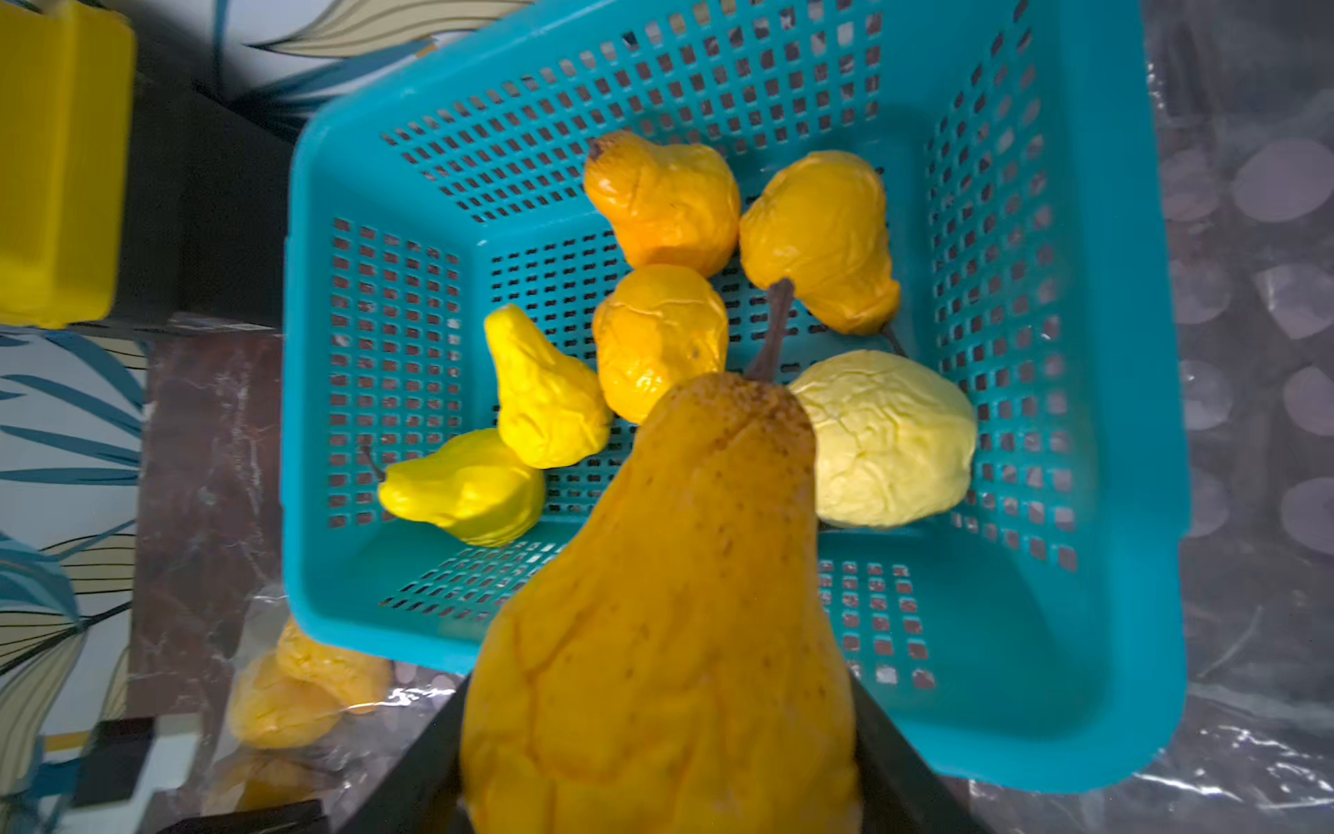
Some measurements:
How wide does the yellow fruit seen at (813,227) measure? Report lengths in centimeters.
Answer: Probably around 6.0 centimeters.
